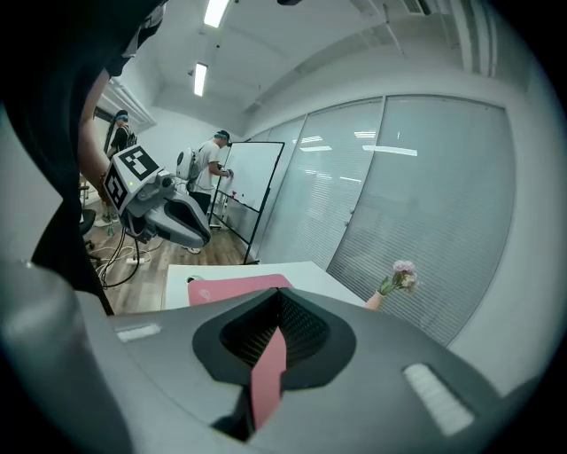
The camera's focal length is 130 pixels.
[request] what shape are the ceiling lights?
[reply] they're long, thin rectangles.
[request] What distance separates the spot at pixel [178, 294] from the camera? Measure in meters.
[reply] 0.31 m
[request] More than 2.5 m between the camera and the spot at pixel [206, 164]?
[reply] No
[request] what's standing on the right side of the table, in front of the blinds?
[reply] it's a vase with flowers in it.
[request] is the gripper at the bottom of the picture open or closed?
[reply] it looks closed on something pink
